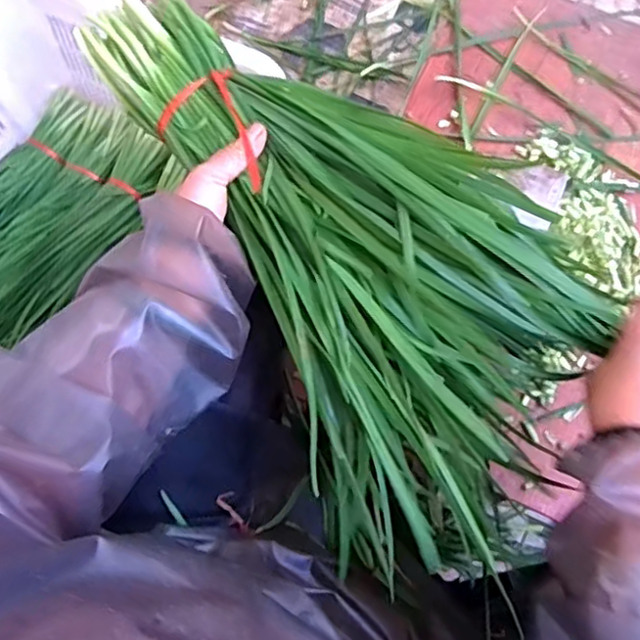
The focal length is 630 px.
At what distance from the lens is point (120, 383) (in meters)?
0.416

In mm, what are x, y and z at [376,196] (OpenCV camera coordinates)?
(39, -86, 451)

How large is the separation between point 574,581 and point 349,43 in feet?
3.639

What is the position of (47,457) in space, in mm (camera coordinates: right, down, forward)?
(-166, 84, 371)

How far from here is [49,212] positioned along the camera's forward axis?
0.880 meters

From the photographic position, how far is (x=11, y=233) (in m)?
0.871

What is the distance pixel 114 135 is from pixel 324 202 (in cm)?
56.3

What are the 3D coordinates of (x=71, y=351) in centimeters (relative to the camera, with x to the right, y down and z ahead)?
(-16.7, 2.2, 41.3)

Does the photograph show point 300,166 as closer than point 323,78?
Yes

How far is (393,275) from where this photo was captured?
1.504 ft

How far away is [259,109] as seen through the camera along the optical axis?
19.25 inches

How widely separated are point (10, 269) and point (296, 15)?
2.477 ft

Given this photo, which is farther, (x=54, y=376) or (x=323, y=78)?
(x=323, y=78)

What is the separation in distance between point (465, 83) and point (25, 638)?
717 millimetres

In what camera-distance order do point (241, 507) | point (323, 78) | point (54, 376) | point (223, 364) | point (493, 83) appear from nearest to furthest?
point (54, 376) → point (223, 364) → point (241, 507) → point (493, 83) → point (323, 78)

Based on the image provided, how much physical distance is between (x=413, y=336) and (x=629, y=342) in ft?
0.468

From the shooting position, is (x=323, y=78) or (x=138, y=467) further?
(x=323, y=78)

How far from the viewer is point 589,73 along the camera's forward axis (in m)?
0.788

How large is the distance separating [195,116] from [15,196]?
0.533 metres

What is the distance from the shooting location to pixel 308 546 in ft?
1.999

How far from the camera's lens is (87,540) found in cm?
34.2

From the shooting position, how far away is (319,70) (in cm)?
121.4

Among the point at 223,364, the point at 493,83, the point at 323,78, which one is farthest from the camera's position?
the point at 323,78
